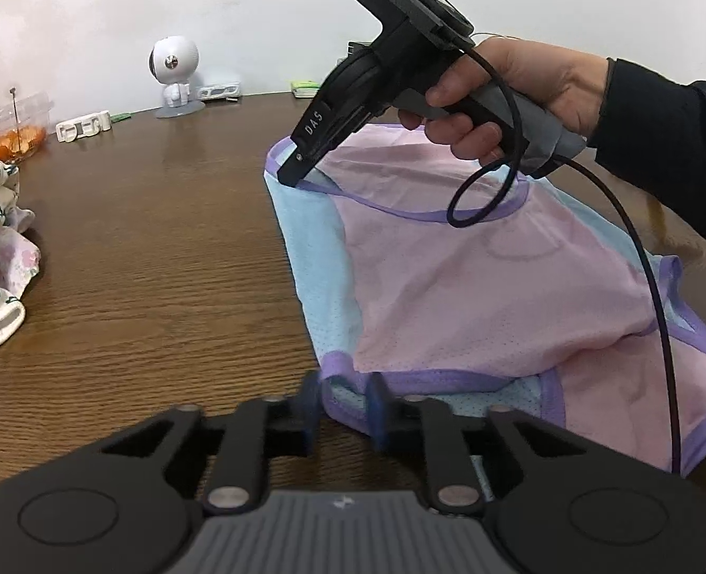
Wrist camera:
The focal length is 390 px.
1. Tell me the distance from the camera to point <314, 77>. (Unit: meters) Digits only.
0.647
2. So how far is point <263, 255> from point <521, 305> in meters? Digits only.
0.162
3. So how far away from us is point <521, 305> in this picture in meters? Digits only.
0.203
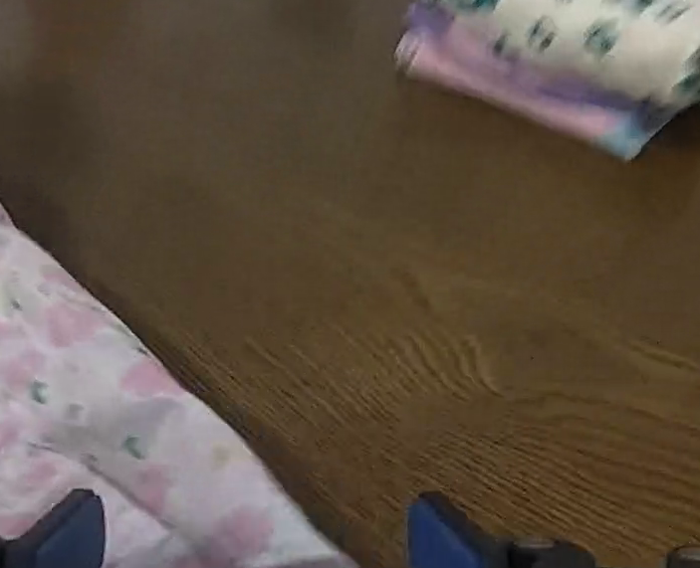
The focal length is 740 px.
4. Tell me the distance from the camera to point <143, 251>. (Unit: meters) Digits only.
0.302
5. So how far is point <90, 354> from point <143, 251> in meters? Digits only.
0.079
6. So how far away from us is point <492, 85> in this picture in meters? Digits only.
0.375
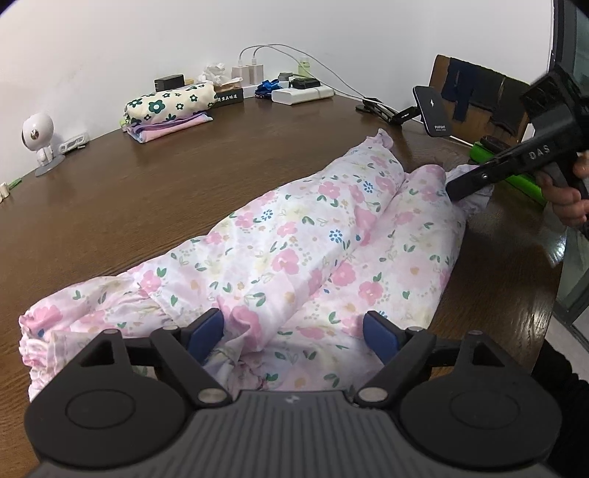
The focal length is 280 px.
7. Tell me the distance from the camera to point <454, 47>. (Unit: meters) Digits only.
0.768
8. So how far is point <166, 311> from point <180, 105> in meters? Digits only.
0.423
9. So how far away from us is point <166, 311> in this picture in meters? Digits only.
0.138
